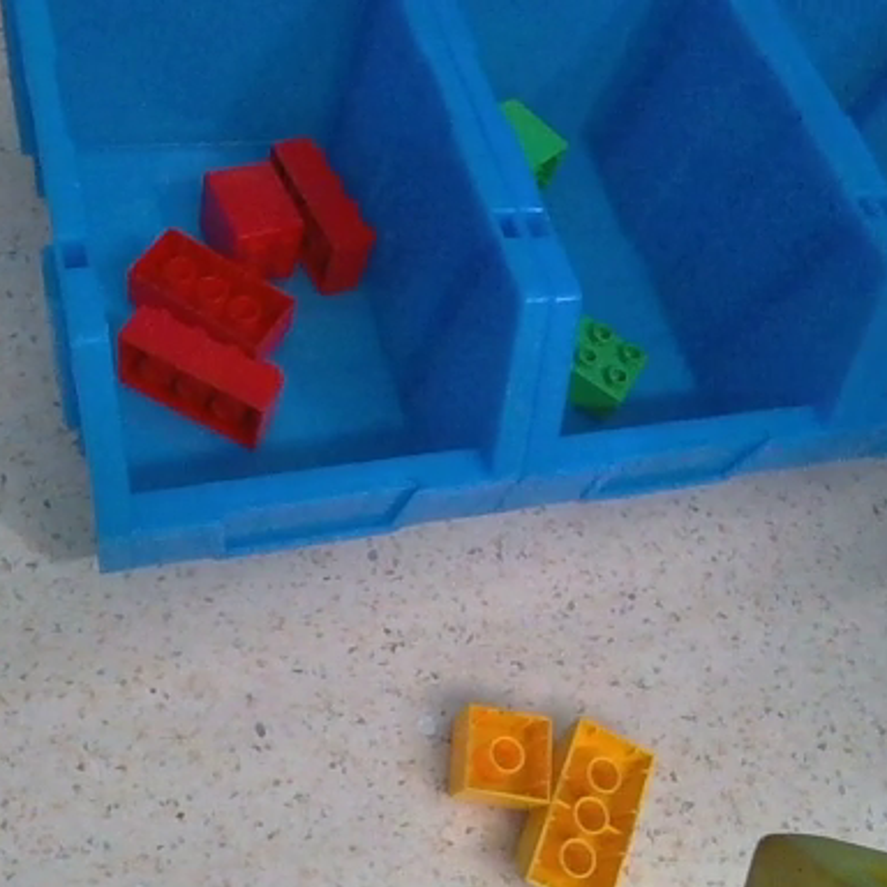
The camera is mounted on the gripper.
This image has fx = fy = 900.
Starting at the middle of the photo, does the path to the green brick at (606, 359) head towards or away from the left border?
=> away from
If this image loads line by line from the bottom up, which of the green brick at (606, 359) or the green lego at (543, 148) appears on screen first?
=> the green brick
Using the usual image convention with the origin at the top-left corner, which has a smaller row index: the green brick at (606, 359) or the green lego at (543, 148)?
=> the green lego
